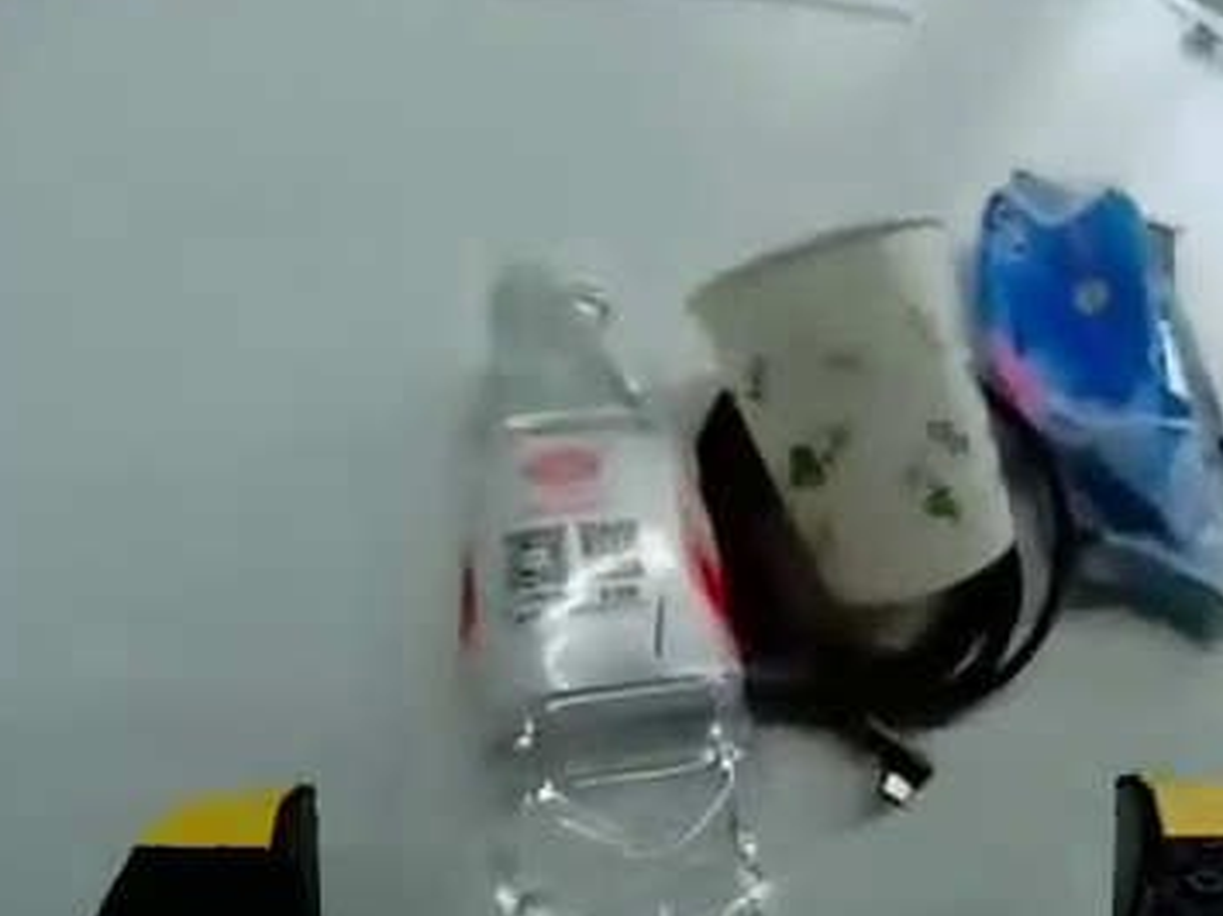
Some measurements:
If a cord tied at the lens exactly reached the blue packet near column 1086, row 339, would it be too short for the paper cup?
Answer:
no
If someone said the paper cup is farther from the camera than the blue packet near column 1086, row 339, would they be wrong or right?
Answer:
wrong
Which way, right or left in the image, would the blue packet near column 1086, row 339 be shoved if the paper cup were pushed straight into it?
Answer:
right
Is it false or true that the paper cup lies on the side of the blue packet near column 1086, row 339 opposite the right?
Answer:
true
